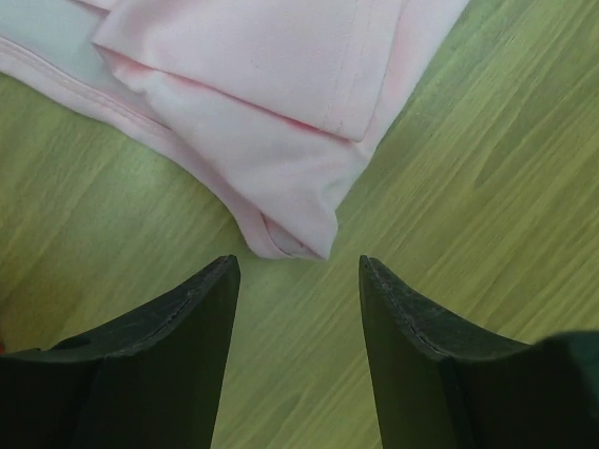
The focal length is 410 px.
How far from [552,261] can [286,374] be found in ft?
0.53

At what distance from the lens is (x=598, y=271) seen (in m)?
0.23

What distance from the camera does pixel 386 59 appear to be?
0.16 metres

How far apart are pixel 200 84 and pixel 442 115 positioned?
113 millimetres

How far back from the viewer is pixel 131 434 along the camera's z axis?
0.07 meters

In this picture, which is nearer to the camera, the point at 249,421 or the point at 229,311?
the point at 229,311

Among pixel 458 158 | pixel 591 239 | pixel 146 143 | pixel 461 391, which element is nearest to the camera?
pixel 461 391

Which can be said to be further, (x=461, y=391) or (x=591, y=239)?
(x=591, y=239)

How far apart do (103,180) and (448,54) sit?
6.51 inches

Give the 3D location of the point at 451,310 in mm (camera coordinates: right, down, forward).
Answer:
(85, 48, 227)

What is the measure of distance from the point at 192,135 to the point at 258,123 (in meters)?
0.03

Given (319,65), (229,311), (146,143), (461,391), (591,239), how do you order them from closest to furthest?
(461,391), (229,311), (319,65), (146,143), (591,239)

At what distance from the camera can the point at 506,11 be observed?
0.601 ft

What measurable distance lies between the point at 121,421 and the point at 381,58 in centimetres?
14.9

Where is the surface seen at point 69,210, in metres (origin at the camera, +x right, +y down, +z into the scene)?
(-0.102, -0.006, 0.185)

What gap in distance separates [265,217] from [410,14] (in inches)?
4.26

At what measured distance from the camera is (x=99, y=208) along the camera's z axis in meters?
0.19

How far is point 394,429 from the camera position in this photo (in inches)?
3.38

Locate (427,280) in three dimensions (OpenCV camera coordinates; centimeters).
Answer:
(6.9, 3.0, 21.9)

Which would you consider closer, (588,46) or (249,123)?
(249,123)

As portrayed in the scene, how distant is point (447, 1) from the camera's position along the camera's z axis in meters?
0.17

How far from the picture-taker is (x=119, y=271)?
0.20 meters

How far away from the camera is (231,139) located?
0.16 meters
